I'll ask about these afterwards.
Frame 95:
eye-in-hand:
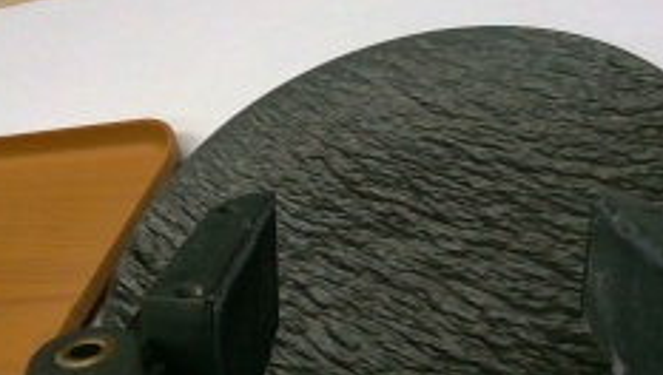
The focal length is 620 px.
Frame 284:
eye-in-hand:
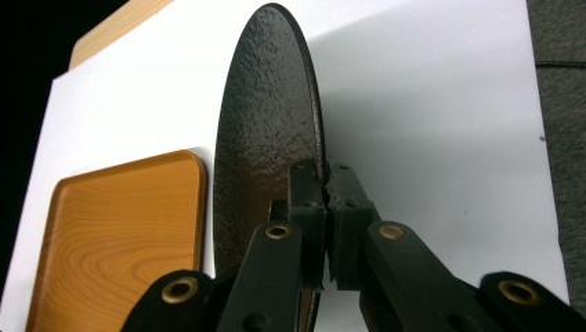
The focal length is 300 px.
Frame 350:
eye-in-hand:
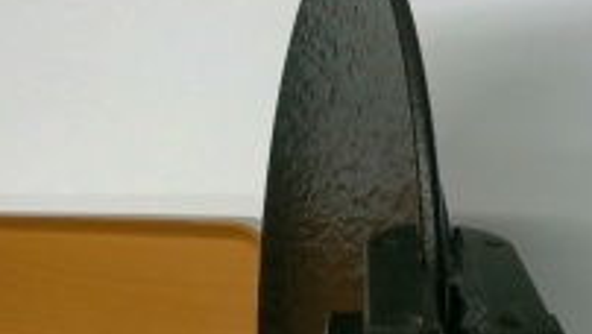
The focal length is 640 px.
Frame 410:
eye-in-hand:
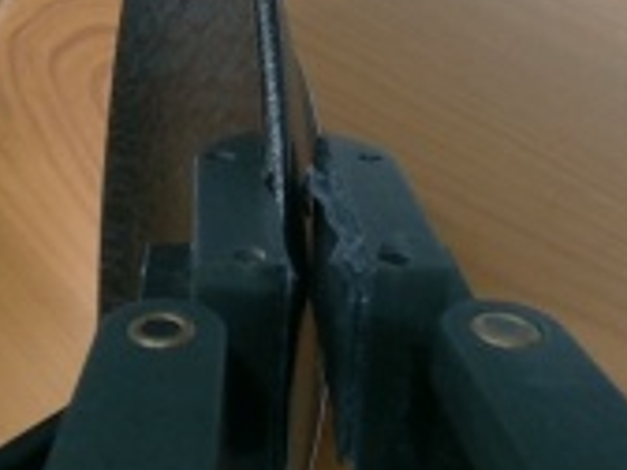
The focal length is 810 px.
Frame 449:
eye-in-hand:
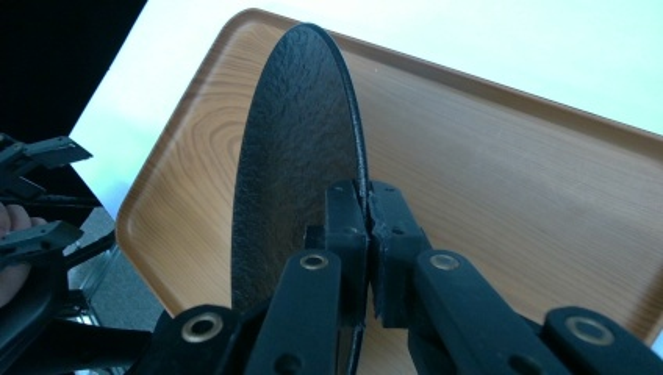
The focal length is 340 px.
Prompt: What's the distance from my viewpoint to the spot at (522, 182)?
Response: 194 millimeters

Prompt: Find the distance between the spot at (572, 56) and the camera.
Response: 201 millimeters

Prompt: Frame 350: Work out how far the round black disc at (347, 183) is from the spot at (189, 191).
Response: 230 millimeters

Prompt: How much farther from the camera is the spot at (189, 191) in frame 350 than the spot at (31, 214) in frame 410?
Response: 72 millimeters

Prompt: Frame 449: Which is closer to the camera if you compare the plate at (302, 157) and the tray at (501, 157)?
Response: the plate

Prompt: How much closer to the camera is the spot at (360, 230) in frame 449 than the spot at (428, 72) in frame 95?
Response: 180 millimeters

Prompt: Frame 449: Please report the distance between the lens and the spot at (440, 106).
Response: 227 millimeters

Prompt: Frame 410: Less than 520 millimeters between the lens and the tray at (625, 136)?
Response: yes

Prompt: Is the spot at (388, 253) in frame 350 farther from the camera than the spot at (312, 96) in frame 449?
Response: no

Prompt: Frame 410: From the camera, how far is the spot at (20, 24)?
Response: 334 millimeters

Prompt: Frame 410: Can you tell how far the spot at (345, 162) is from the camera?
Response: 108 millimeters

